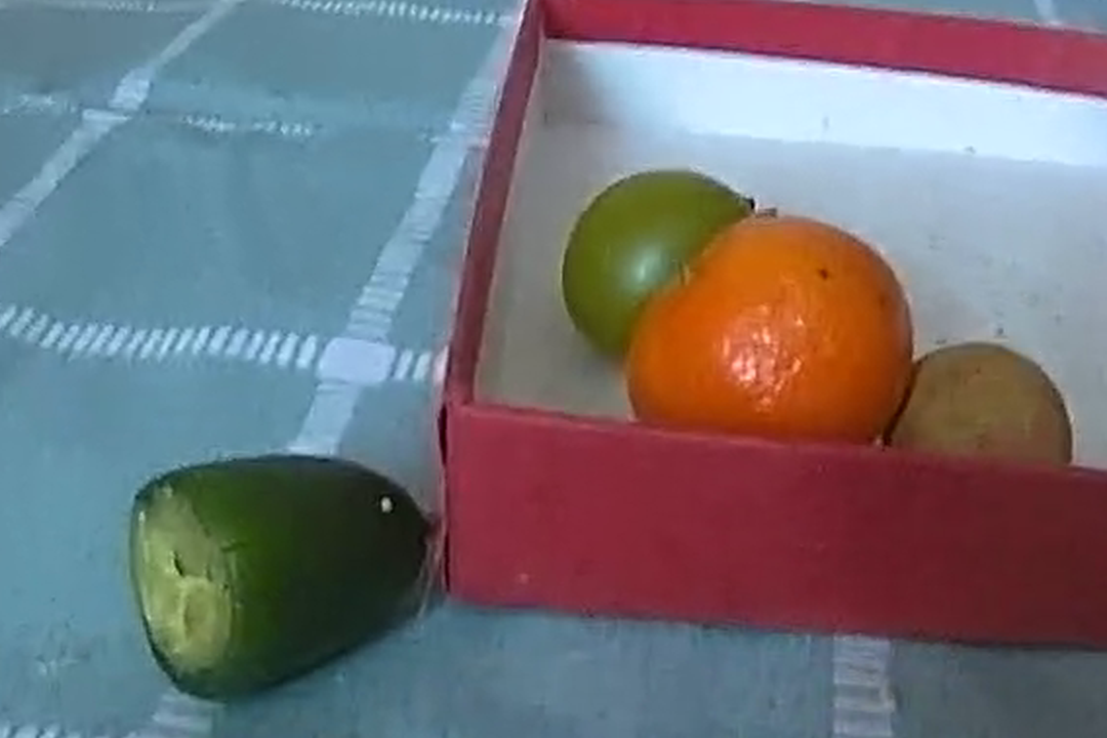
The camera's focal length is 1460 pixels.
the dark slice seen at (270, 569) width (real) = 2.8 cm
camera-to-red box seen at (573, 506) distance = 19.1 cm
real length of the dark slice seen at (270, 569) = 4.0 cm
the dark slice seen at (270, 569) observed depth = 18.2 cm
